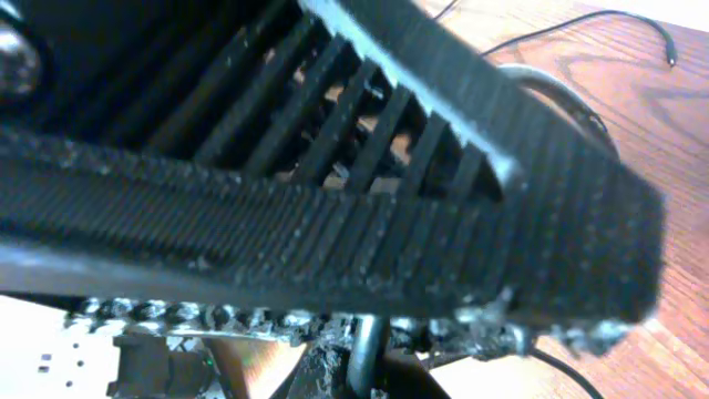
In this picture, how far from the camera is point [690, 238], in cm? It's 34.5 centimeters away.
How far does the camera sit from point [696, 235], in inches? Maybe 13.6 inches.
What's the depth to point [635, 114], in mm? It's 414 millimeters away.
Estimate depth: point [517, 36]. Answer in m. Maybe 0.533 meters.
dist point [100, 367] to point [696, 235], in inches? Somewhere around 24.3 inches.
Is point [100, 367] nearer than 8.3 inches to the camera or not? no
